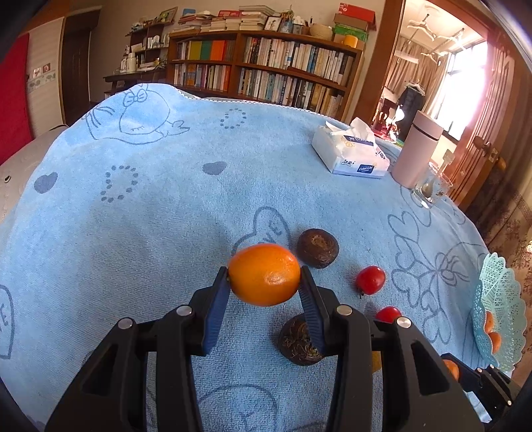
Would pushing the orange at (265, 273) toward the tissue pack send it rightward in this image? Yes.
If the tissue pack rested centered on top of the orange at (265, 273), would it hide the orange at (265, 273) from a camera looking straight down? Yes.
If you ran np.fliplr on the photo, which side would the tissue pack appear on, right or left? Left.
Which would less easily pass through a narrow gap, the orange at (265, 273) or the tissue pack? The tissue pack.
